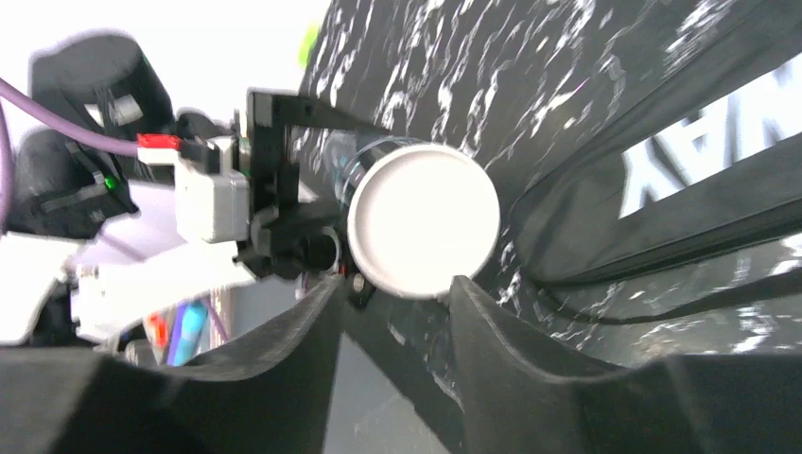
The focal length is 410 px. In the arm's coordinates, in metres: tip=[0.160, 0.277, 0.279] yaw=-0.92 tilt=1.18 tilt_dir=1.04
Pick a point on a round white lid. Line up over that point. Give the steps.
Round white lid: pixel (425, 212)
Going straight down, the gripper lands at: (617, 293)
Error right in the image ~ -0.002 m
Error up in the image ~ 0.030 m
Image right, in the arm's axes = (cos(yaw), sin(yaw)) = (cos(-0.92), sin(-0.92)) = (0.606, -0.796)
Image up, in the arm's axes = (-sin(yaw), cos(yaw)) = (0.796, 0.606)
Move = error right * image right + error up * image up = -0.002 * (0.606, -0.796) + 0.030 * (0.796, 0.606) = (0.023, 0.020) m
New position = tip + move = (0.160, 0.277) + (0.023, 0.020) = (0.183, 0.297) m
Length of the move = sqrt(0.023**2 + 0.020**2) = 0.030 m
Lined up before the move (within 0.02 m)? 0.030 >= 0.02, so no
